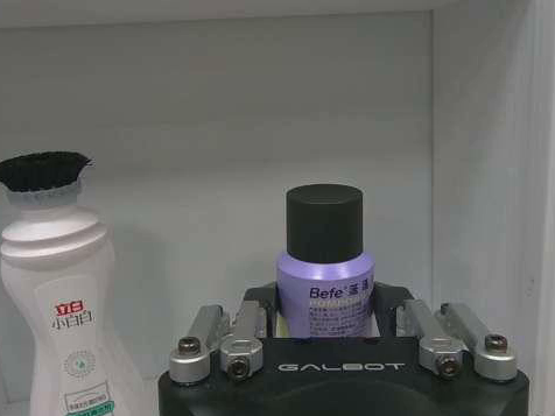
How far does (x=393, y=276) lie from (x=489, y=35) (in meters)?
0.15

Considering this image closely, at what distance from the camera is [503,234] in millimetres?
204

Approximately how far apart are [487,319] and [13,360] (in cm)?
25.9

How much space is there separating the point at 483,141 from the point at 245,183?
0.13m

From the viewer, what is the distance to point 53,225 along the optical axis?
0.18 meters

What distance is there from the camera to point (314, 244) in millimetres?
179

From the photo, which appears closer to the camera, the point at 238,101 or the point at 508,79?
the point at 508,79

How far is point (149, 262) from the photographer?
0.874 ft

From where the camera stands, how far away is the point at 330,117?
260mm

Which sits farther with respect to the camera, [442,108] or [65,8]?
[442,108]

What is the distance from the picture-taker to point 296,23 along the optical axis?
244 mm

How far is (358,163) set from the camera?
0.879 feet

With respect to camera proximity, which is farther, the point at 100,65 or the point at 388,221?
the point at 388,221

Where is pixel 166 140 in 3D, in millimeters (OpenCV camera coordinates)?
(-60, -37, 251)

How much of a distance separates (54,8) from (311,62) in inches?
4.98

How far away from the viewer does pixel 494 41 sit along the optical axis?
0.19m

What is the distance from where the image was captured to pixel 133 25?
23.4cm

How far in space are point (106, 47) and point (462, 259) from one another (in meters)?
0.22

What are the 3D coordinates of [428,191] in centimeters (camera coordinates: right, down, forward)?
(9.2, -1.0, 27.6)

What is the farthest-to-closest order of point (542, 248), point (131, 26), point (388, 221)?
point (388, 221) > point (131, 26) > point (542, 248)

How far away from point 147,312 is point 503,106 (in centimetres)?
21.8

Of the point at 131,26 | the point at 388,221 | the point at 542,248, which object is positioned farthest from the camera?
the point at 388,221

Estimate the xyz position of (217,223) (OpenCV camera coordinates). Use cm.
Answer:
(-3.4, 0.9, 26.6)
